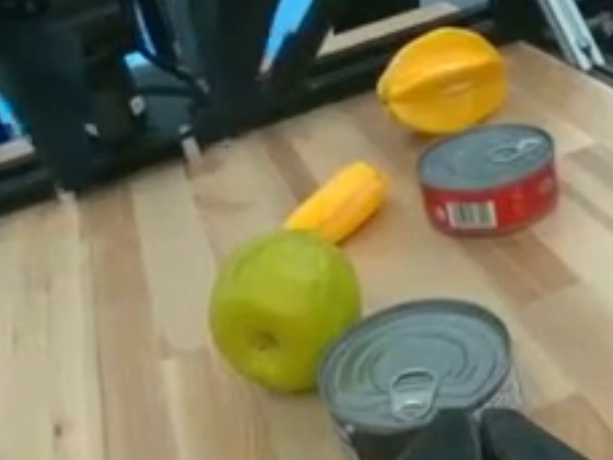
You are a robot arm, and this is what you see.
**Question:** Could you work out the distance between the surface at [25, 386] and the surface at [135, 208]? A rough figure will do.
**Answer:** 21 cm

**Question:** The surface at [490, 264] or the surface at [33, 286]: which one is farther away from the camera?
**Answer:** The surface at [33, 286]

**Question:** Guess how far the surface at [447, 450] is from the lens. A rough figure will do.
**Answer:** 9 cm

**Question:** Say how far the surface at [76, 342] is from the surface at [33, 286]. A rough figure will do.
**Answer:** 10 cm

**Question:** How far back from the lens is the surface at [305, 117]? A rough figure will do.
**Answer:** 75 cm

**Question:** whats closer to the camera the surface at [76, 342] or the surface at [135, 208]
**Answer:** The surface at [76, 342]

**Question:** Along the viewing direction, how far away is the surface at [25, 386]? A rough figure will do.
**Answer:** 51 cm

